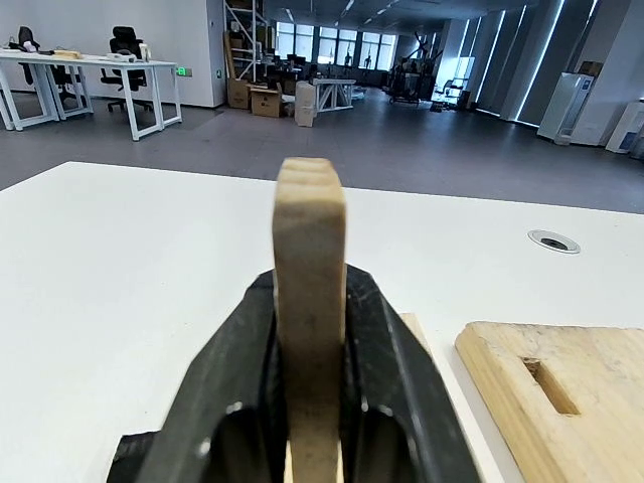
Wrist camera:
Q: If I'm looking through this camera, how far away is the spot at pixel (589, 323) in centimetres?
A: Looks like 27.6 cm.
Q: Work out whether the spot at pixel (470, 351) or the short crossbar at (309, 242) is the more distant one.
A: Looks like the spot at pixel (470, 351).
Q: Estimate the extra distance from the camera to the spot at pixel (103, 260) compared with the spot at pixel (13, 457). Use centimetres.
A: Around 14.0 cm, I think.
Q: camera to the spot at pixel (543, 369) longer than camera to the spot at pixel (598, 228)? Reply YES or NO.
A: NO.
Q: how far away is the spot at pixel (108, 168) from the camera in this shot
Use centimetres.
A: I'd estimate 46.7 cm.
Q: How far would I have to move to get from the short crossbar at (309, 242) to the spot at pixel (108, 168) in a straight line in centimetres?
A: The distance is about 53.8 cm.
